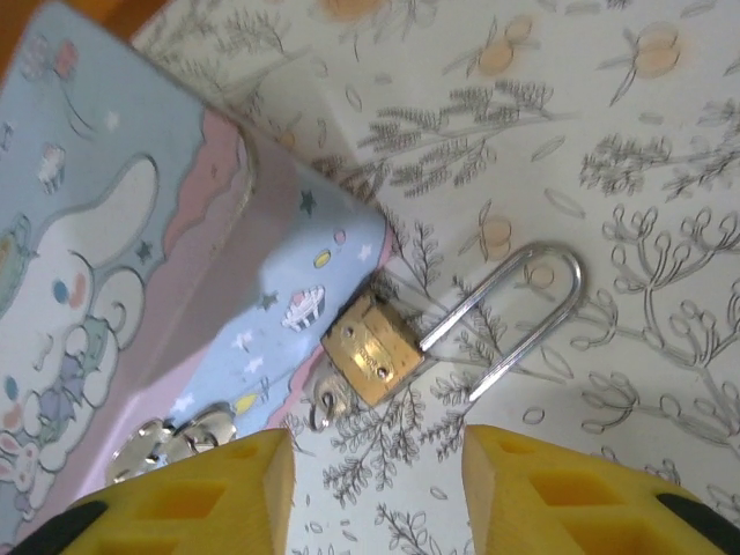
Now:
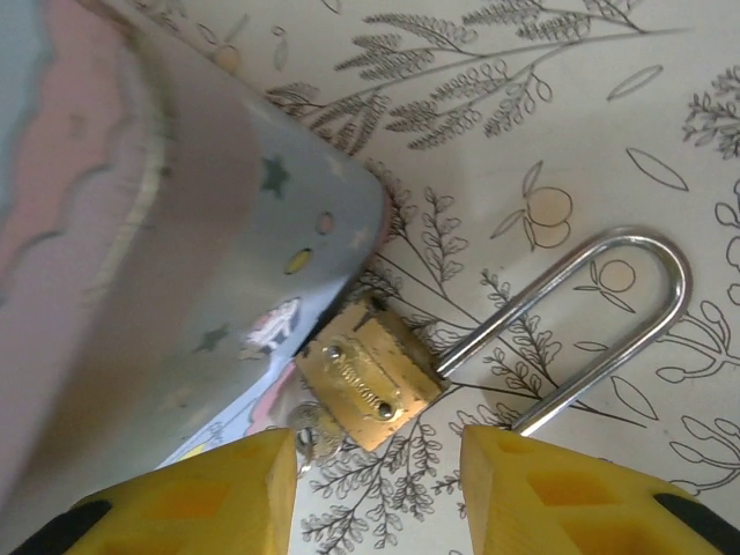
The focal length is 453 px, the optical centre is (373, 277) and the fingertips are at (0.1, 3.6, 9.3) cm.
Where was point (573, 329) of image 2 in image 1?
[514, 314]
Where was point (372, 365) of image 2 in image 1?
[374, 340]
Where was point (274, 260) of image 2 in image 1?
[306, 255]
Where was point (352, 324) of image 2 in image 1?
[360, 312]
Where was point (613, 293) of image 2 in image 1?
[539, 288]
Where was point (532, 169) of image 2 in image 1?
[484, 207]
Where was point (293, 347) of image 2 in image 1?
[320, 330]
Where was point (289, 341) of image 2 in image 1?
[318, 323]
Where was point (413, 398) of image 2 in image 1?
[401, 363]
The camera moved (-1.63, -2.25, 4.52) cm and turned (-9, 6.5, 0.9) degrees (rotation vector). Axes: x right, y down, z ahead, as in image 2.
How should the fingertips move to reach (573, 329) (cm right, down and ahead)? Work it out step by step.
Same point in image 1: (514, 314)
Lens distortion: small
With the camera's turn undone = (514, 314) rotated by (9, -6.5, -0.9) degrees = (459, 241)
Disparity in x = 459 - 573 = -114 px
Pixels from centre = 459 - 373 = 86 px
Depth = (focal length * move right - pixels from centre * move ahead) / disparity = (453 * (-1.63) - 86 * 4.52) / (-114) = (-738.39 - 388.72) / (-114) = -1127.11 / (-114) = 9.9 cm
Right of the camera = (x - centre x) * depth / focal length = (573 - 373) * 9.9 / 453 = 4.4 cm
Down from the camera = (y - centre y) * depth / focal length = (329 - 277) * 9.9 / 453 = 1.1 cm
From the fingertips = (right, down, depth) - fingertips = (4.4, 1.1, 9.9) - (0.1, 3.6, 9.3) = (4.3, -2.5, 0.6) cm
Would the fingertips close on that exact spot? no
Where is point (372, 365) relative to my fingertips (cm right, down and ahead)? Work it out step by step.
Same point in image 1: (374, 340)
Lens distortion: small
With the camera's turn undone = (374, 340) rotated by (9, -6.5, -0.9) degrees = (323, 269)
Disparity in y = 269 - 365 = -96 px
Pixels from centre = 269 - 277 = -8 px
Depth = (focal length * move down - pixels from centre * move ahead) / disparity = (453 * (-2.25) - (-8) * 4.52) / (-96) = (-1019.25 - (-36.16)) / (-96) = -983.09 / (-96) = 10.2 cm
Right of the camera = (x - centre x) * depth / focal length = (372 - 373) * 10.2 / 453 = 0.0 cm
Down from the camera = (y - centre y) * depth / focal length = (365 - 277) * 10.2 / 453 = 2.0 cm
From the fingertips = (right, down, depth) - fingertips = (0.0, 2.0, 10.2) - (0.1, 3.6, 9.3) = (-0.1, -1.6, 0.9) cm
Would the fingertips close on that exact spot? maybe
